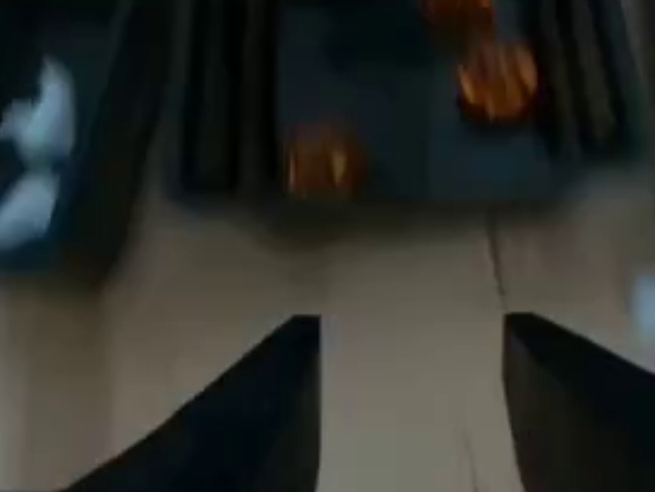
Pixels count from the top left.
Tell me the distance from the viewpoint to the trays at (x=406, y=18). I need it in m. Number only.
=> 0.252
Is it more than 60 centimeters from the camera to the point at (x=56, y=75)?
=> No.
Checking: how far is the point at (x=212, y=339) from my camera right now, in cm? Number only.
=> 22.4
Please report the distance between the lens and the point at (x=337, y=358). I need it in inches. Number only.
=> 8.5
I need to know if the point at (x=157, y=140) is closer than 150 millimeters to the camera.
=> No.
